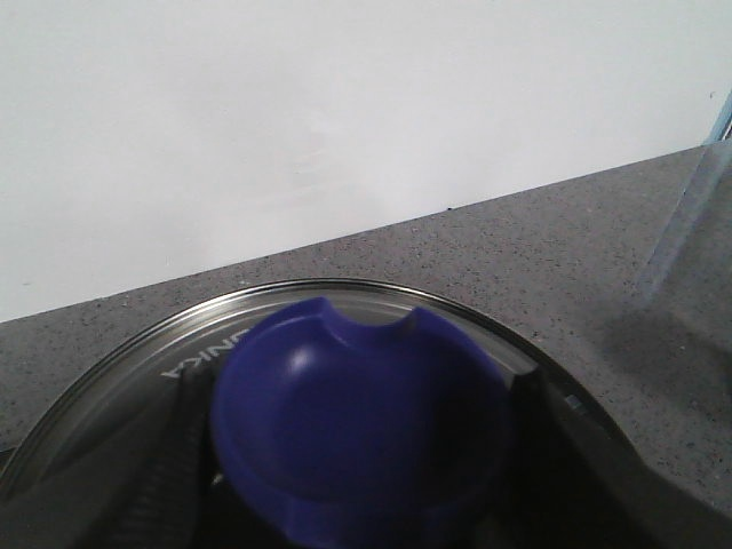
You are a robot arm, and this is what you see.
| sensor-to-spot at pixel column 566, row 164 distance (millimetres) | 554 |
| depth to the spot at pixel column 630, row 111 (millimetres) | 551 |
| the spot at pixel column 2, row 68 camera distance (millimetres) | 279 |
